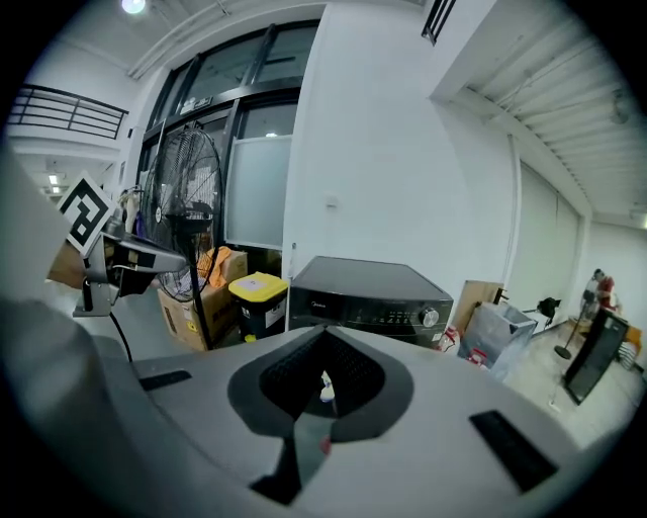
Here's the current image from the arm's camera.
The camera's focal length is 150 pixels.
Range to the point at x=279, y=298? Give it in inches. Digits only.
44.3

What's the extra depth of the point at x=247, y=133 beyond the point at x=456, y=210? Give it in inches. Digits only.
15.6

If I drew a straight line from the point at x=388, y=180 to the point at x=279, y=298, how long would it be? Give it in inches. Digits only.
49.3

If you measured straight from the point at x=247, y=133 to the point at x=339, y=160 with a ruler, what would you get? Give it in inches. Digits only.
53.0

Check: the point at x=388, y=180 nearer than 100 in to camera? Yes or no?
Yes.

